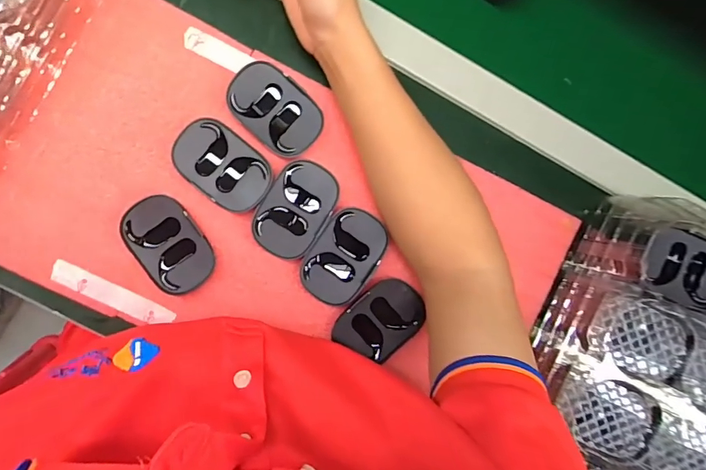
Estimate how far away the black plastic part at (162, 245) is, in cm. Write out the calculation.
Edges: (135, 203), (198, 287)
Real size ≈ 9.4 cm
Apparent size = √((198 − 135)² + (287 − 203)²) = 105 px
Focal length ≈ 440 px
Distance = focal length × real size / apparent size = 440 × 9.4 / 105 = 39.4 cm
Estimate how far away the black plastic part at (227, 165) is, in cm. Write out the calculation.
Edges: (181, 132), (263, 197)
Real size ≈ 9.4 cm
Apparent size = √((263 − 181)² + (197 − 132)²) = 105 px
Distance = focal length × real size / apparent size = 440 × 9.4 / 105 = 39.4 cm
